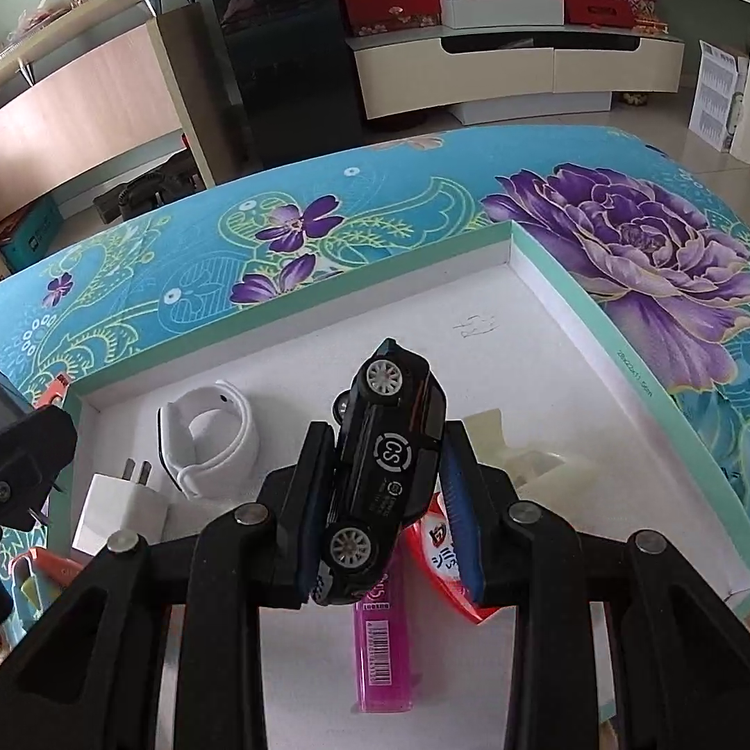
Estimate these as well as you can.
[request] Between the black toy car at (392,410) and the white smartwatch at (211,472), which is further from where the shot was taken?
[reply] the white smartwatch
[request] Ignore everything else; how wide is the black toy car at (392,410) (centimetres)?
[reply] roughly 2.6 cm
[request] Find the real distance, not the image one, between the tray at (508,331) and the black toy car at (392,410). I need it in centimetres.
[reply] roughly 13.2 cm
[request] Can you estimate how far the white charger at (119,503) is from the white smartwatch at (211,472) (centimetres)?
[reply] roughly 5.2 cm
